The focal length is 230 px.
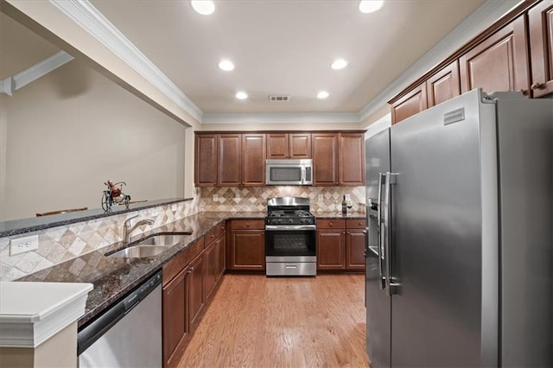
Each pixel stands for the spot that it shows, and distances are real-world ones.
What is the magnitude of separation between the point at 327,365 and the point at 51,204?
5.01 metres

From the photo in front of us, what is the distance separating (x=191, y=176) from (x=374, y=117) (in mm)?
3222

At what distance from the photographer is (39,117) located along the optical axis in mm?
4023

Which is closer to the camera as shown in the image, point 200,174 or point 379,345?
point 379,345

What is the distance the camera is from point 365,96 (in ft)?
11.7

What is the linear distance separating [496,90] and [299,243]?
2925mm

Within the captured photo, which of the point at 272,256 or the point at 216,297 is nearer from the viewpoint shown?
the point at 216,297

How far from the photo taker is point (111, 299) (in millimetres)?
1067

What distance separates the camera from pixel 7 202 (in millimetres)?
3887

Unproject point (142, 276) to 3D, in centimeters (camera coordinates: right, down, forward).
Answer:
(-76, 52, 132)

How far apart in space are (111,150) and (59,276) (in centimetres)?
363

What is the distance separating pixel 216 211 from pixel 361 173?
2732 millimetres

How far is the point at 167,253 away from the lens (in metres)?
1.73

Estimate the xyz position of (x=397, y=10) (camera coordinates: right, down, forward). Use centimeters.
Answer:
(92, -132, 179)

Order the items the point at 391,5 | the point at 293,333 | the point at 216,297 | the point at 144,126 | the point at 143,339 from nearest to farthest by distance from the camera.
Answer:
the point at 143,339 → the point at 391,5 → the point at 293,333 → the point at 216,297 → the point at 144,126

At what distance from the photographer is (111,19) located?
185 centimetres

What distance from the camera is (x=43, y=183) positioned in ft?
13.2

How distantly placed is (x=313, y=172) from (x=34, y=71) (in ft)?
15.5

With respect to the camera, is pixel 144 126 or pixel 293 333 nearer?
pixel 293 333

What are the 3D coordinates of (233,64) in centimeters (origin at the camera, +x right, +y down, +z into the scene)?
(-47, -133, 260)

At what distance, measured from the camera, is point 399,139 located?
1.34 m

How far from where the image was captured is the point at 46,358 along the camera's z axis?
1.97ft

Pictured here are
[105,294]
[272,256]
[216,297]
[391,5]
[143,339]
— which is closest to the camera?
[105,294]
